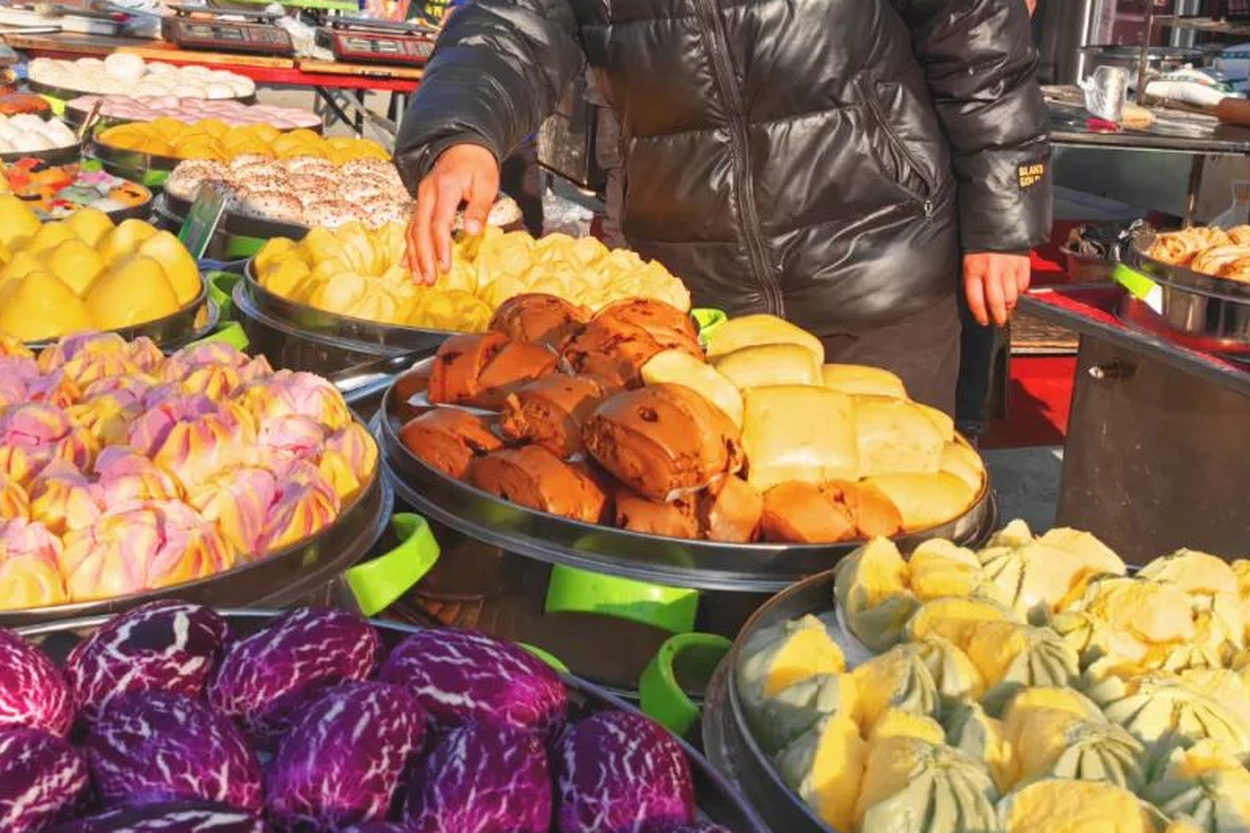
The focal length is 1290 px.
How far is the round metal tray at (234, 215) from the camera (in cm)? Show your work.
Edges: (151, 209), (308, 227)
True size ≈ 31.2 cm
Size in pixels = √((308 - 151)² + (227 - 209)²) = 158 px
Distance from the camera = focal length × true size / size in pixels = 1290 × 31.2 / 158 = 254.7 cm
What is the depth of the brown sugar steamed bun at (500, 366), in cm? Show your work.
Edges: (432, 359), (557, 370)
True size ≈ 14.9 cm
Size in pixels = √((557 - 432)² + (370 - 359)²) = 125 px
Distance from the camera = focal length × true size / size in pixels = 1290 × 14.9 / 125 = 153.8 cm
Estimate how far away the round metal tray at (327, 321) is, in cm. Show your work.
Edges: (240, 276), (439, 347)
True size ≈ 30.6 cm
Size in pixels = √((439 - 240)² + (347 - 276)²) = 211 px
Distance from the camera = focal length × true size / size in pixels = 1290 × 30.6 / 211 = 187.1 cm
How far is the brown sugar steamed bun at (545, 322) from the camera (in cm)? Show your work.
Edges: (497, 308), (583, 328)
True size ≈ 11.4 cm
Size in pixels = √((583 - 497)² + (328 - 308)²) = 88 px
Distance from the camera = focal length × true size / size in pixels = 1290 × 11.4 / 88 = 167.1 cm
